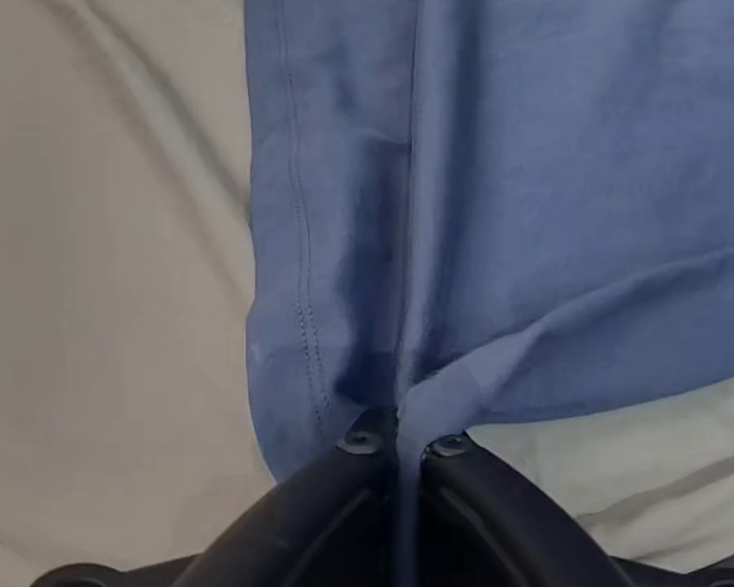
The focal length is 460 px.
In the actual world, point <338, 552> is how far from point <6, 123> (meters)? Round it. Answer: They're about 0.26 m apart.
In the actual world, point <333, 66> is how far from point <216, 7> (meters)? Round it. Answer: They're about 0.09 m apart.
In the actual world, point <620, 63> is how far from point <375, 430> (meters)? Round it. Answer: They're about 0.18 m apart.
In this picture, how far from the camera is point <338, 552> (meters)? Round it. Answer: Looks like 0.08 m.
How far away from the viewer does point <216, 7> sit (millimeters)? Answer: Looks like 208 mm.
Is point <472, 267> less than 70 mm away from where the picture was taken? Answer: nope
